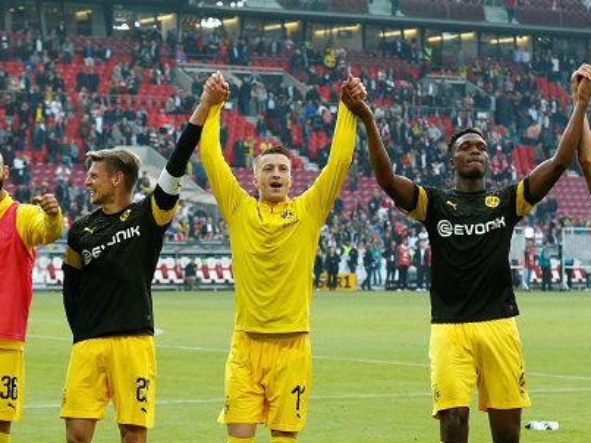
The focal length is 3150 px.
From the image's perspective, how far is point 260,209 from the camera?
19.7m

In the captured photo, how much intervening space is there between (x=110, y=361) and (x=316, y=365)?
2820 cm

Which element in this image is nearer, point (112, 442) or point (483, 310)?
point (483, 310)

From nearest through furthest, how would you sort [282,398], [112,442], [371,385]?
[282,398] → [112,442] → [371,385]

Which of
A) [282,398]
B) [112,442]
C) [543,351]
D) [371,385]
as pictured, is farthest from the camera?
[543,351]

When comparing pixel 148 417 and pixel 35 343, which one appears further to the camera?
pixel 35 343

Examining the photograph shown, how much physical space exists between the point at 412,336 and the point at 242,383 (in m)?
41.3

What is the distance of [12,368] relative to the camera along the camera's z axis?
64.6 feet

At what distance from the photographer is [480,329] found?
19309 millimetres

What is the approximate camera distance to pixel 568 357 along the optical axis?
5120 centimetres

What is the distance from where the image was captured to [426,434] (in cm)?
3130

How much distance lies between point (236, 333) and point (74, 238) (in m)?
1.29

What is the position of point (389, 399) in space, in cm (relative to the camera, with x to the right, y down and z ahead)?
(113, 215, 3807)

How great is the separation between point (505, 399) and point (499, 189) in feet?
4.60

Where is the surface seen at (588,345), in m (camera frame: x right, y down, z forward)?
(5.26, 2.22, 56.41)

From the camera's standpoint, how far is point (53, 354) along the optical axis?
5051cm

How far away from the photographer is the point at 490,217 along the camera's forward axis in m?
19.6

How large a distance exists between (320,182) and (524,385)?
1798 mm

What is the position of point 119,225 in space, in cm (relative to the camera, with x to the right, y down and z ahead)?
(-109, 2, 1958)

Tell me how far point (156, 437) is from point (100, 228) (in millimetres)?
11221

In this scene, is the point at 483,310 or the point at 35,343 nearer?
the point at 483,310

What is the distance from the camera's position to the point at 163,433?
103 feet

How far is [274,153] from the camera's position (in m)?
20.1
